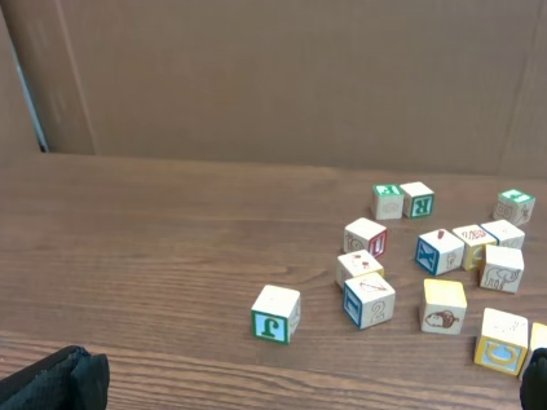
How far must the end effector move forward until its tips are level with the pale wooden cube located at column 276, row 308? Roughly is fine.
7 inches
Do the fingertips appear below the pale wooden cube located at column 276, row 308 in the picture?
yes
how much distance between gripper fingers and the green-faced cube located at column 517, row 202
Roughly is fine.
17 inches
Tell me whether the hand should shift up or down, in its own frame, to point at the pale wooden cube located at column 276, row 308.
down
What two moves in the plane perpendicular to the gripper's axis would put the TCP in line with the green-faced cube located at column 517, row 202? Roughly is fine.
right 9 inches, down 4 inches
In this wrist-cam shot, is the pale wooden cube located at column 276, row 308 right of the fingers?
no
